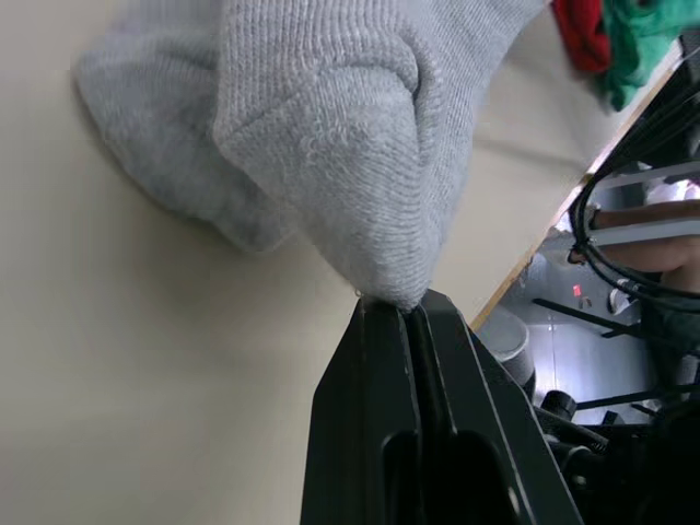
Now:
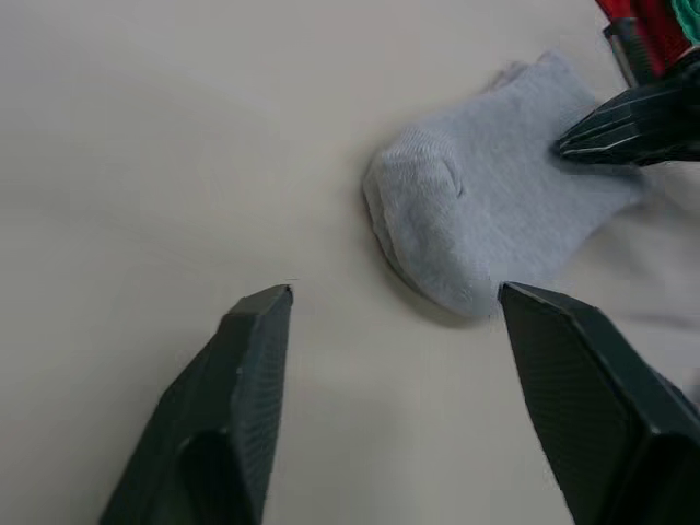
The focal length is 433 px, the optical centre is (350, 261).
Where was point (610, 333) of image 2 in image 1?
on the gripper
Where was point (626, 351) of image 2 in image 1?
on the gripper
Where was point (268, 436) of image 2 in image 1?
on the gripper
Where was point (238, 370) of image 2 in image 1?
on the gripper
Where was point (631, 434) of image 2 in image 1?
on the gripper
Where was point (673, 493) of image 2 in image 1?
on the gripper
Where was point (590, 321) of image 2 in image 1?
on the gripper
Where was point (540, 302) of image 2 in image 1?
on the gripper
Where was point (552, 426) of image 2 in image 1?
on the gripper
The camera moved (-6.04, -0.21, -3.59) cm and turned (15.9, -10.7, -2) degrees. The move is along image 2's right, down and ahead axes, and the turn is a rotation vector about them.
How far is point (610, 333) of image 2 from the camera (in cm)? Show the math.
Match in image 1: it moves with the camera, so can't triangulate
Estimated depth ≈ 6.8 cm
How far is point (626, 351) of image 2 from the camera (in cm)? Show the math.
Match in image 1: it moves with the camera, so can't triangulate
Estimated depth ≈ 6.5 cm
